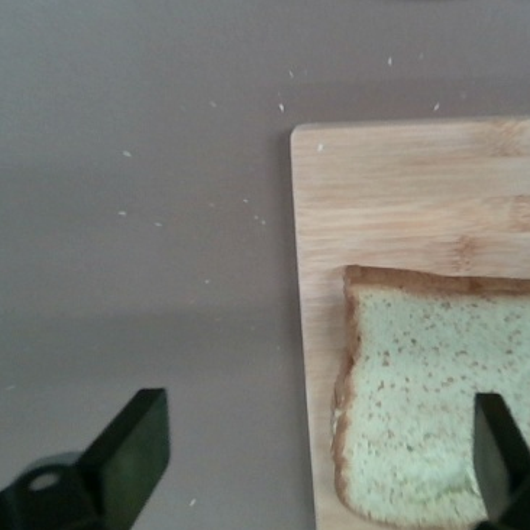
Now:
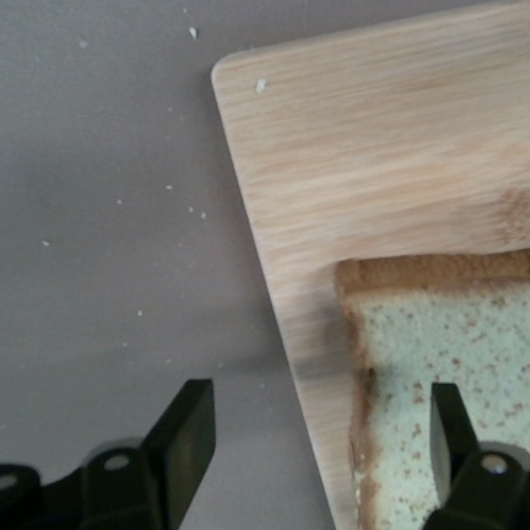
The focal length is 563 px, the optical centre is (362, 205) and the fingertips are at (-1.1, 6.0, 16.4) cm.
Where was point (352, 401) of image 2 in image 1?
[341, 361]
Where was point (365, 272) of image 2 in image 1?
[365, 273]
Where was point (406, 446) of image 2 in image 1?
[373, 396]
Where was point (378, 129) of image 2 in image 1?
[386, 185]
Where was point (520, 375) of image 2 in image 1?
[454, 358]
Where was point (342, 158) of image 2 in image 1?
[361, 199]
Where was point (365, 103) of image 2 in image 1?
[381, 168]
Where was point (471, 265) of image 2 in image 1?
[432, 280]
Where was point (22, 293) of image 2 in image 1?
[131, 254]
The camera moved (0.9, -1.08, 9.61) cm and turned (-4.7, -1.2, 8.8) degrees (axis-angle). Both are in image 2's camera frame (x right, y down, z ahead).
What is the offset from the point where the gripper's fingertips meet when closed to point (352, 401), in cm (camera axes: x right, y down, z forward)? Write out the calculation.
Match in image 1: (341, 361)
Lens distortion: small
Corrected for the turn = (341, 361) rotated by (4.7, 1.2, -8.8) degrees = (373, 313)
Disparity in y = 313 - 401 = -88 px
Pixels from centre = 313 - 205 = 108 px
Depth = (focal length × move down - pixels from centre × move ahead) / disparity = (563 × (-1.08) - 108 × 9.61) / (-88) = (-608.04 - 1037.88) / (-88) = -1645.92 / (-88) = 18.7 cm
Right of the camera = (x - centre x) × depth / focal length = (352 - 362) × 18.7 / 563 = -0.3 cm
Down from the camera = (y - centre y) × depth / focal length = (401 - 205) × 18.7 / 563 = 6.5 cm
Offset = (right, down, depth) - fingertips = (-0.3, 6.5, 18.7) - (-1.1, 6.0, 16.4) = (0.8, 0.5, 2.3) cm
If I closed now, would that point be between the fingertips? no
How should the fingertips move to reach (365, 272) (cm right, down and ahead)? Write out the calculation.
Match in image 1: (365, 273)
Lens distortion: small
Corrected for the turn = (365, 273) rotated by (4.7, 1.2, -8.8) degrees = (383, 225)
Disparity in y = 225 - 272 = -47 px
Pixels from centre = 225 - 205 = 20 px
Depth = (focal length × move down - pixels from centre × move ahead) / disparity = (563 × (-1.08) - 20 × 9.61) / (-47) = (-608.04 - 192.2) / (-47) = -800.24 / (-47) = 17.0 cm
Right of the camera = (x - centre x) × depth / focal length = (365 - 362) × 17.0 / 563 = 0.1 cm
Down from the camera = (y - centre y) × depth / focal length = (272 - 205) × 17.0 / 563 = 2.0 cm
Offset = (right, down, depth) - fingertips = (0.1, 2.0, 17.0) - (-1.1, 6.0, 16.4) = (1.2, -4.0, 0.6) cm
If I closed now, would that point be between the fingertips? no
